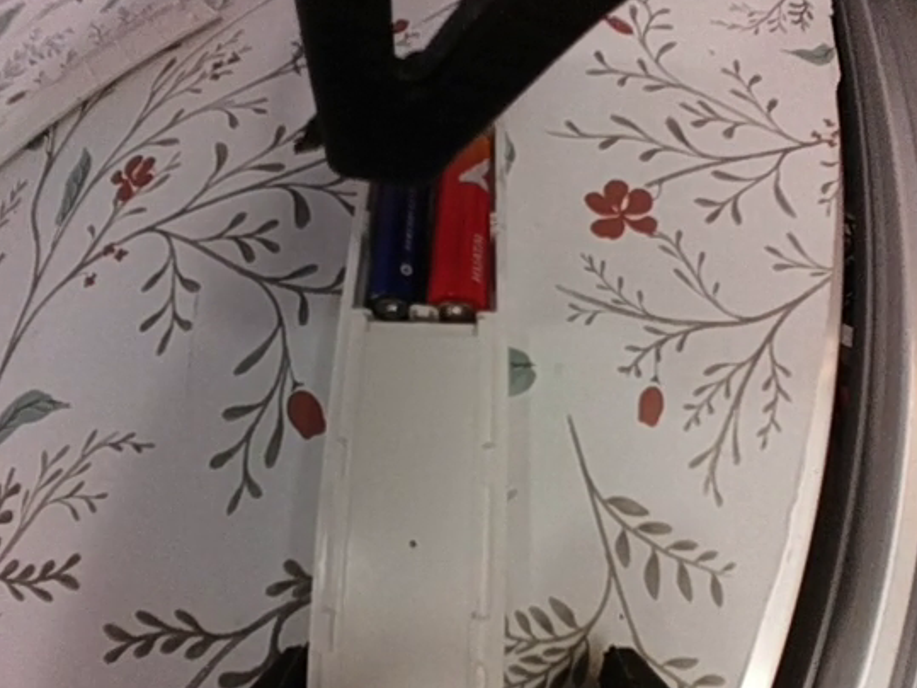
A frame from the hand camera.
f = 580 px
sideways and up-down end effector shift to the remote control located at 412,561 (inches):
left by 0; up by 1
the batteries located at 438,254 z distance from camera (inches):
4
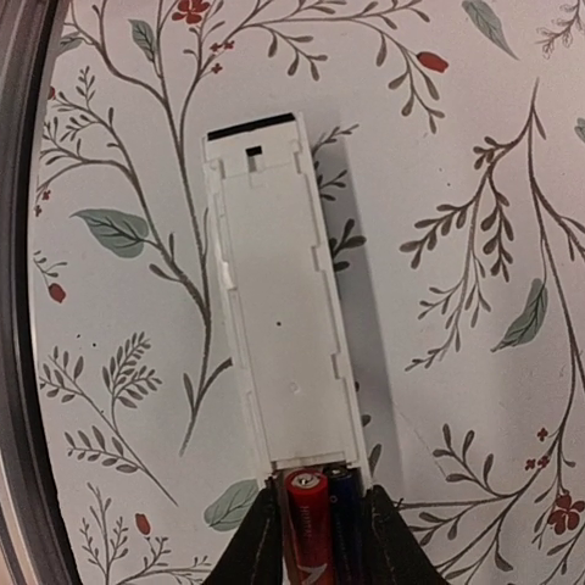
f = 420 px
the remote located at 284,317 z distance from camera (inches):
4
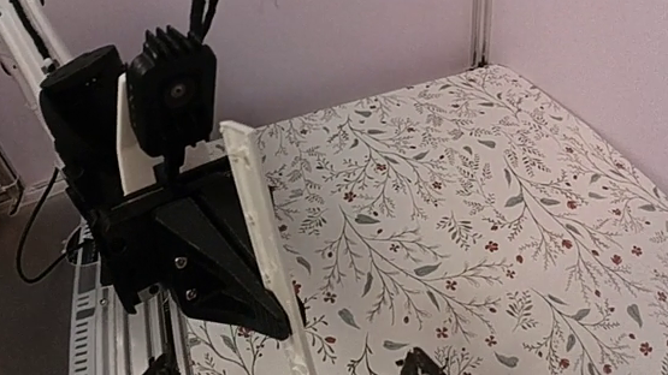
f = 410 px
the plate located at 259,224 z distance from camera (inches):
6
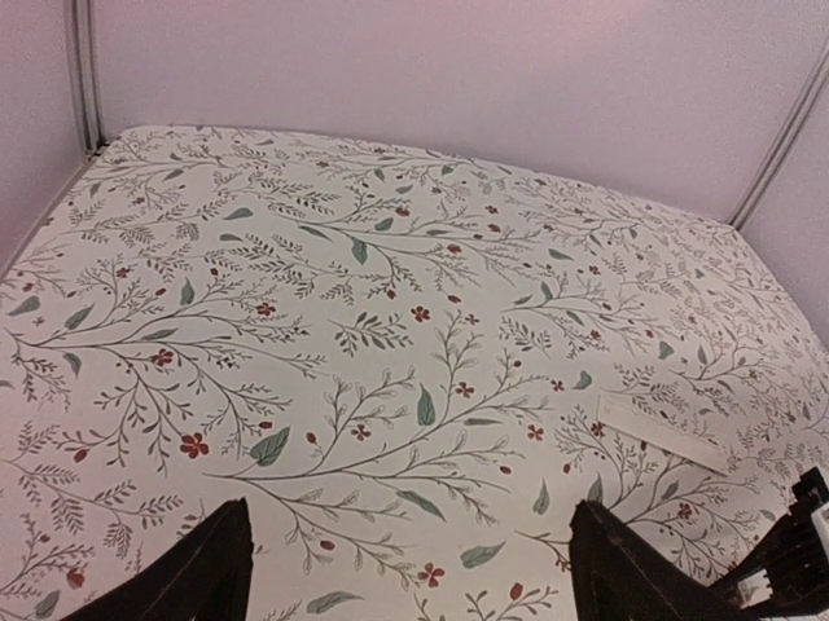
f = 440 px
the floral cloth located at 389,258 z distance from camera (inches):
16
